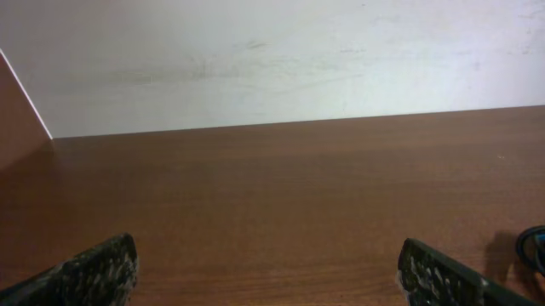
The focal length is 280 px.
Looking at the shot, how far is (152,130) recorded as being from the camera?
2.120 feet

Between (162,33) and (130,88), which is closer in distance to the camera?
(162,33)

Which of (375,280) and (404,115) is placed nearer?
(375,280)

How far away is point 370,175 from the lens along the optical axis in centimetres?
42.5

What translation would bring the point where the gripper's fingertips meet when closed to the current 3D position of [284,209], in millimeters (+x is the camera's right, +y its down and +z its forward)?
(17, 42, 279)

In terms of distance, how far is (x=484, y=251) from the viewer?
11.43 inches

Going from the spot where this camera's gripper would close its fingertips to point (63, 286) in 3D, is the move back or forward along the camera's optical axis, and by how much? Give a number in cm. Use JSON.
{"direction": "back", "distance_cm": 3.3}

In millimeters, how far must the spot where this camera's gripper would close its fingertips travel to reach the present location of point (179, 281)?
239

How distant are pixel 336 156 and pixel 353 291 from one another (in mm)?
254

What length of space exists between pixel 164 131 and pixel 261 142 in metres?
0.246

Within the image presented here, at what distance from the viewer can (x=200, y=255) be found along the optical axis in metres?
0.317

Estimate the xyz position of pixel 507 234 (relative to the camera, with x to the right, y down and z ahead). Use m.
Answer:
(0.264, 0.091, 0.308)

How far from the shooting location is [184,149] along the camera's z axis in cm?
55.5

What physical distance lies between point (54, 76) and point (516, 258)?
0.827 m

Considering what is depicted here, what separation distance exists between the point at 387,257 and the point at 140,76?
56.7 centimetres

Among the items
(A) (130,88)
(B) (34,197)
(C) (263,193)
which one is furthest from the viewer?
(A) (130,88)

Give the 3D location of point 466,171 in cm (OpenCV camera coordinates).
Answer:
(29.2, 2.7, 41.4)

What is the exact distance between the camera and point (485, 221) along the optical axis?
326mm

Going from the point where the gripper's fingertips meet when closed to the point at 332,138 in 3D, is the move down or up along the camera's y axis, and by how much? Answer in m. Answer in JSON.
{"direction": "up", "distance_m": 0.064}

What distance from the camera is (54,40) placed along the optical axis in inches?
21.62

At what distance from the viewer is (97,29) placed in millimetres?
538

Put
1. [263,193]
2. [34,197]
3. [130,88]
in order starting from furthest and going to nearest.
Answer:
[130,88], [34,197], [263,193]

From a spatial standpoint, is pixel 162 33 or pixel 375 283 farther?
pixel 162 33

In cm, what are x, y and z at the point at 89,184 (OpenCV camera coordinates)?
(-31.2, 5.3, 46.7)

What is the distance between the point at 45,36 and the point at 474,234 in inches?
31.21

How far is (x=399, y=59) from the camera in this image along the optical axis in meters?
0.560

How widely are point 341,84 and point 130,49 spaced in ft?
1.439
